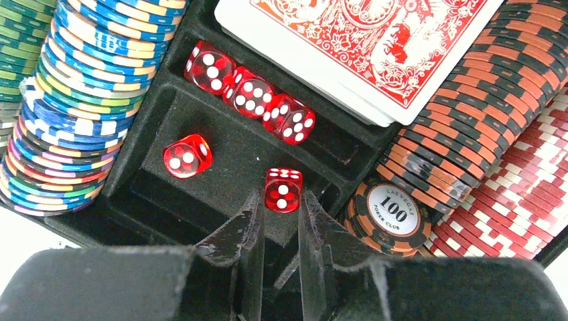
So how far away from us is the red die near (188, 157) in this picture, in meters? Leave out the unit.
0.135
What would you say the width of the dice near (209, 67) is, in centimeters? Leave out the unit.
2.0
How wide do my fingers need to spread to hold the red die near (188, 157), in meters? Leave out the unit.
0.022
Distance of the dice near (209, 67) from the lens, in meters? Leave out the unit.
0.122
